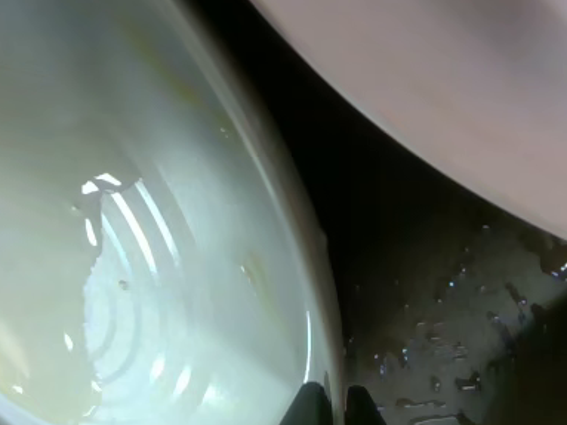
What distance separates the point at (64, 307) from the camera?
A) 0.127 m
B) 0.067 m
A)
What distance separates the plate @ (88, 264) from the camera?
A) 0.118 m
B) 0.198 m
A)
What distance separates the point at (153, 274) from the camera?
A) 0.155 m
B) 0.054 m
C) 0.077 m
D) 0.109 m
D)
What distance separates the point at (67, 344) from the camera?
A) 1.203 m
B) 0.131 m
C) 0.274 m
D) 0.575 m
B)
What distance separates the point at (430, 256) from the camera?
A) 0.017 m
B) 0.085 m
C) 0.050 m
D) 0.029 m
B)
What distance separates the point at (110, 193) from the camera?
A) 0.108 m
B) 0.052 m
A)
